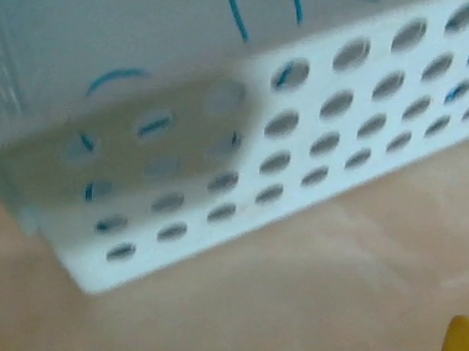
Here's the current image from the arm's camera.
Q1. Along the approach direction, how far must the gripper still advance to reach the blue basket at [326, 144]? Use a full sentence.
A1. Moving straight along its axis, the tool tip reaches the level of the blue basket at [326, 144] after 50mm.

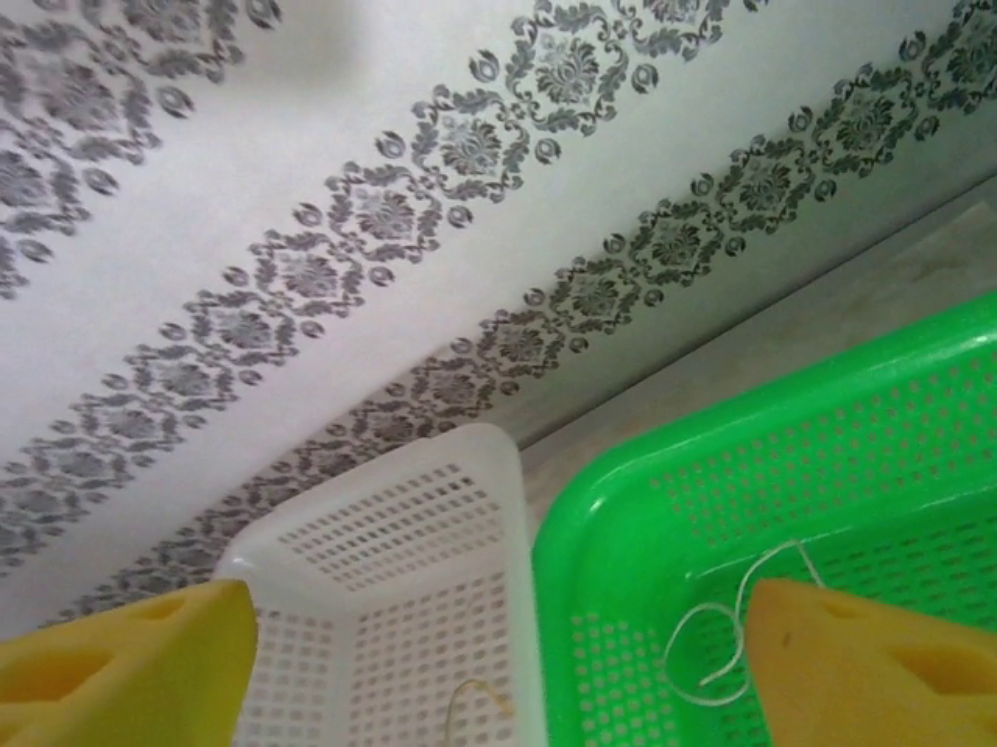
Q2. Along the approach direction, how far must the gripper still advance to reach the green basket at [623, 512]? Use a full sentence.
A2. Moving straight along its axis, the tool tip reaches the level of the green basket at [623, 512] after 172mm.

